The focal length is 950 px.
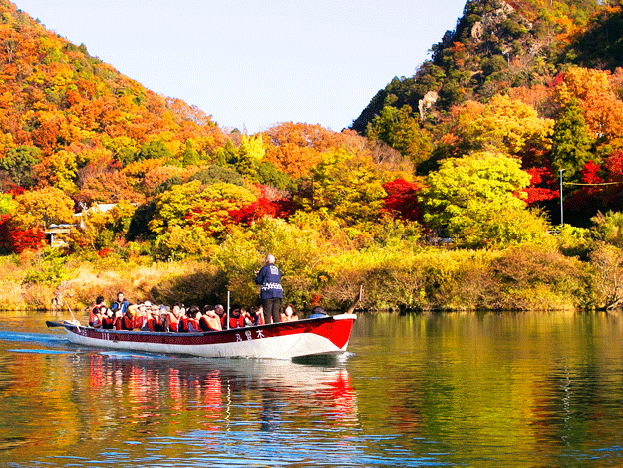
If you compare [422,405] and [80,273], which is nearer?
[422,405]

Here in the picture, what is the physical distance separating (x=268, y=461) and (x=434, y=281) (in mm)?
36599

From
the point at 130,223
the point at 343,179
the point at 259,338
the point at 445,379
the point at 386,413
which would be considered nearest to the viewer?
the point at 386,413

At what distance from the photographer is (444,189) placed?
57729 millimetres

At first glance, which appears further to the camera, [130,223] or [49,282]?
[130,223]

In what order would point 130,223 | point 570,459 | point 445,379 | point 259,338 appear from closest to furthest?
1. point 570,459
2. point 445,379
3. point 259,338
4. point 130,223

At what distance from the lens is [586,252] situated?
49.3 m

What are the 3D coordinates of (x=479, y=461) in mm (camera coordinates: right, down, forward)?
(2366, 3201, 13690)

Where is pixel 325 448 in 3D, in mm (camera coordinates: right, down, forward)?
(205, 3289, 14762)

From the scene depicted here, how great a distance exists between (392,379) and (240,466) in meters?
9.65

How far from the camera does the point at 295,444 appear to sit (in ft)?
49.9

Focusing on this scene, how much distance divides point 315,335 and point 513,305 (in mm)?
23963

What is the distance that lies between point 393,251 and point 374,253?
1162 millimetres

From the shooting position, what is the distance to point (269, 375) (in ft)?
83.8

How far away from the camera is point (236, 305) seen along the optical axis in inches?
1922

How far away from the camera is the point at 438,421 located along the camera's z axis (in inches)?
665

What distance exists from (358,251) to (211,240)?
13189 millimetres

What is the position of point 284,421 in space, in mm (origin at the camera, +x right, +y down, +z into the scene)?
(-503, 3432, 17555)

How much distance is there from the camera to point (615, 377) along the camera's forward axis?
22340 millimetres

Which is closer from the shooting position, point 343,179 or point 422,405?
point 422,405

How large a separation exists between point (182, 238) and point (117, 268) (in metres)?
5.07

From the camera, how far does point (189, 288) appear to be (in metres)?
51.4

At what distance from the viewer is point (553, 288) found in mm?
48435
